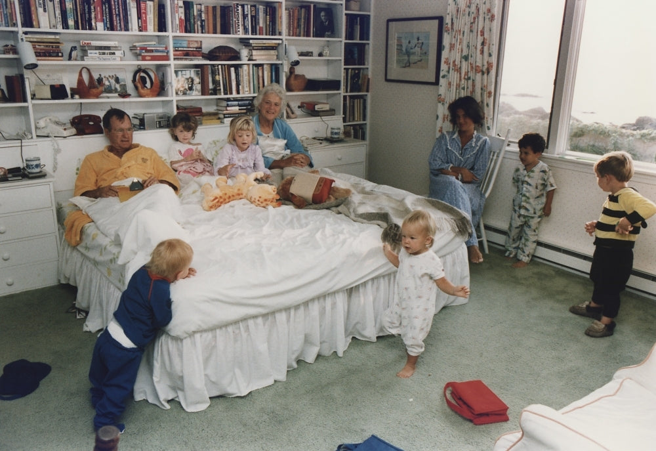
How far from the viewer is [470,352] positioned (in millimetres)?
2760

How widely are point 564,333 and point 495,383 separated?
2.45ft

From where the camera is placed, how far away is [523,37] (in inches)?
157

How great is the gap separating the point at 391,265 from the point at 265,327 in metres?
0.78

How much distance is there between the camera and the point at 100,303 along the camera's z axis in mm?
2859

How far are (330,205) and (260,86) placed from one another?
1.78m

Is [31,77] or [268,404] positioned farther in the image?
[31,77]

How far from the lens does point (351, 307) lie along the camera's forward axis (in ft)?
9.11

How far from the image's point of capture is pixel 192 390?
7.33ft

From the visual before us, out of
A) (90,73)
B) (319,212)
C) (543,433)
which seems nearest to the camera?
(543,433)

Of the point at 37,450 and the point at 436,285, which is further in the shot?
the point at 436,285

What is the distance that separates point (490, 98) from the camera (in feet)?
13.4

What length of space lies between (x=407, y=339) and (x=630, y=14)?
261 centimetres

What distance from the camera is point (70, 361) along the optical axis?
8.58 feet

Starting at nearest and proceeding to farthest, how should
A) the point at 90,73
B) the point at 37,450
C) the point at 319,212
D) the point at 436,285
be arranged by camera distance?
the point at 37,450 → the point at 436,285 → the point at 319,212 → the point at 90,73

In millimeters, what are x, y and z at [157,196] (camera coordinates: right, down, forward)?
(-928, -157, 2867)

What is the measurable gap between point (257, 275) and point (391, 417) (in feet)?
2.75

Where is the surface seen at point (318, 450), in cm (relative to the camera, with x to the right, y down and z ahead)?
(-4, 87, 204)

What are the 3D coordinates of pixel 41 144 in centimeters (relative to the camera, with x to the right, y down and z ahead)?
(-189, -54, 347)

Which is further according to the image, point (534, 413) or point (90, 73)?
point (90, 73)

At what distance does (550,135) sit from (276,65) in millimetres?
2342

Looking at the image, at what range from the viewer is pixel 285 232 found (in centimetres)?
279

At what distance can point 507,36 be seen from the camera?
13.4ft
